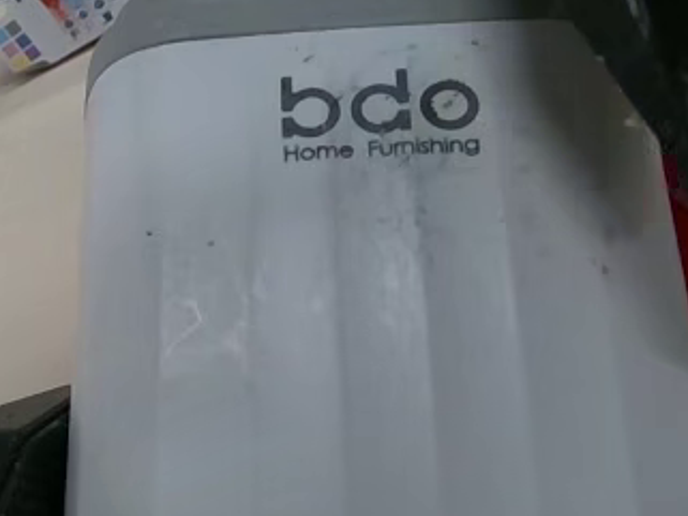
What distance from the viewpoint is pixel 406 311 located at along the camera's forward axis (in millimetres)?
70

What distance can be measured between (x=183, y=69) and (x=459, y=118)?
0.027 meters

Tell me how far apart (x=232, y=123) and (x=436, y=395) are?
0.105 feet

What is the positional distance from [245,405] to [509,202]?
29mm

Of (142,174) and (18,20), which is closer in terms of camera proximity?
(142,174)

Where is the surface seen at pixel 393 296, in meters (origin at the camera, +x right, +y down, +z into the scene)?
(0.004, 0.003, 0.071)

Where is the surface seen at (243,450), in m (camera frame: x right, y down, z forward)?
(-0.008, 0.016, 0.067)

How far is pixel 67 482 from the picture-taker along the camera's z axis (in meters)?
0.074

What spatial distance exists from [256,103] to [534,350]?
0.034 metres

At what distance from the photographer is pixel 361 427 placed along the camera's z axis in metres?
0.067

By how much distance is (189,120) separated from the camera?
81 millimetres

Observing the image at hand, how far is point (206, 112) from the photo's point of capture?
81 millimetres

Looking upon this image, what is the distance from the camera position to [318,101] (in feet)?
0.261

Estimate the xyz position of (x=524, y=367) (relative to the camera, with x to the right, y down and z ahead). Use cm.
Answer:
(1.5, 0.9, 6.9)

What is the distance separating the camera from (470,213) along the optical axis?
0.074 metres

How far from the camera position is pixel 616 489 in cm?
6.7

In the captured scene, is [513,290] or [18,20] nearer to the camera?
[513,290]

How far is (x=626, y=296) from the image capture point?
74 millimetres
